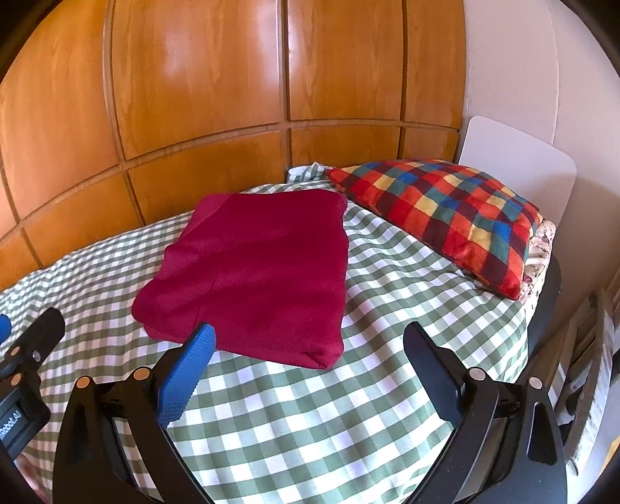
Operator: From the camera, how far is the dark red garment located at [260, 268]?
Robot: 228 millimeters
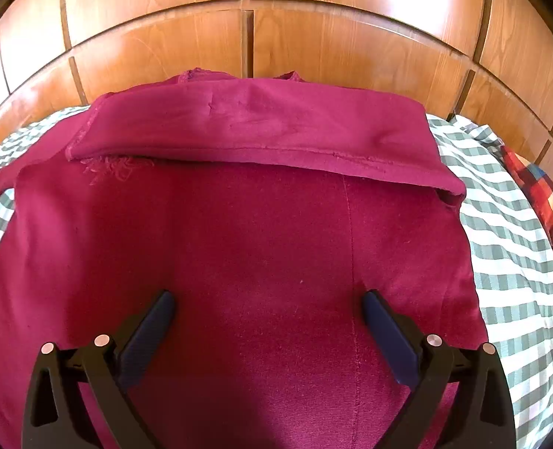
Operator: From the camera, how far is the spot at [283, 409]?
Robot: 73 millimeters
